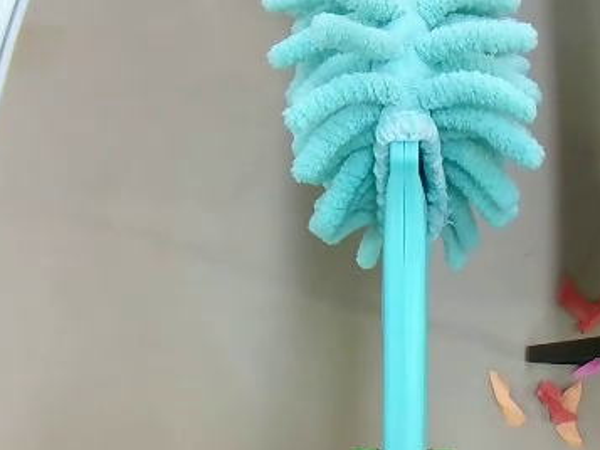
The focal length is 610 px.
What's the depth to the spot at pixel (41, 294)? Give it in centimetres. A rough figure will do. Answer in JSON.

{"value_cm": 36}

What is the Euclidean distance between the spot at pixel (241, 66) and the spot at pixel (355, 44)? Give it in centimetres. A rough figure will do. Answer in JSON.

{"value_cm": 25}

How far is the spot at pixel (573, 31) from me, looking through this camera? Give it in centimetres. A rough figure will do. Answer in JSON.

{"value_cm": 41}

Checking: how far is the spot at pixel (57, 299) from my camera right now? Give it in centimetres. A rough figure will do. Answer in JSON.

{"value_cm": 36}

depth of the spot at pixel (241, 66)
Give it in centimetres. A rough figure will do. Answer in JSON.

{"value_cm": 38}

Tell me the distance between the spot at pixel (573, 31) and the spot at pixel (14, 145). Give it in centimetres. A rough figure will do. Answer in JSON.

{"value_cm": 40}

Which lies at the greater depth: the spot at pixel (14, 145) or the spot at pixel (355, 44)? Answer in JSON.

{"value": "spot at pixel (14, 145)"}

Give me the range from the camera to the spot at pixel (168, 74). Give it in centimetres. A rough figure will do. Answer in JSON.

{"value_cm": 38}

